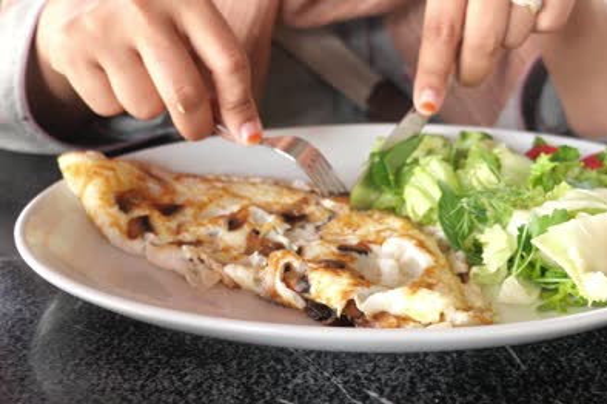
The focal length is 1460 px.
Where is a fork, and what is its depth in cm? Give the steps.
Location: (305, 161)
Endpoints: (216, 125), (347, 190)
Span in pixels = √((347 − 216)² + (190 − 125)²) = 146 px
True span ≈ 6.7 cm
Depth = focal length × true span ÷ span in pixels = 1460 × 6.7 ÷ 146 = 67.0 cm
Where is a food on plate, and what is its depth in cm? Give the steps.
Location: (274, 242)
Endpoints: (65, 181), (490, 310)
Span in pixels = √((490 − 65)² + (310 − 181)²) = 444 px
True span ≈ 18.0 cm
Depth = focal length × true span ÷ span in pixels = 1460 × 18.0 ÷ 444 = 59.2 cm
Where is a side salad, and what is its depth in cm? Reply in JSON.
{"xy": [546, 215], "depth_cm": 56.8}
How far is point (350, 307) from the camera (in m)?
0.526
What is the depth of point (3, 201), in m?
0.677
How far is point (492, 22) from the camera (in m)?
0.656
